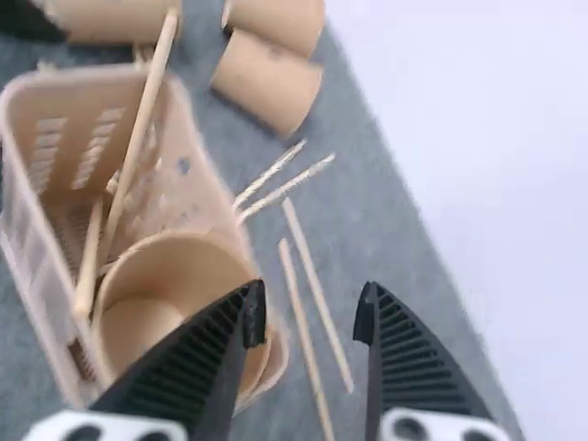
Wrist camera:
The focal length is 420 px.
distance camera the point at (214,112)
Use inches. Somewhere near 16.5 inches.
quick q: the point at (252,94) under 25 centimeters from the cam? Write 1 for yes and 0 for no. 0
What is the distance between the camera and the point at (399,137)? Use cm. Approximately 54.2 centimeters.
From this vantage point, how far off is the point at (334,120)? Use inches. 20.8 inches from the camera.
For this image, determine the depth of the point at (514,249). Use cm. It's about 48.3 centimeters away.
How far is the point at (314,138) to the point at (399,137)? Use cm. Around 12.1 centimeters.
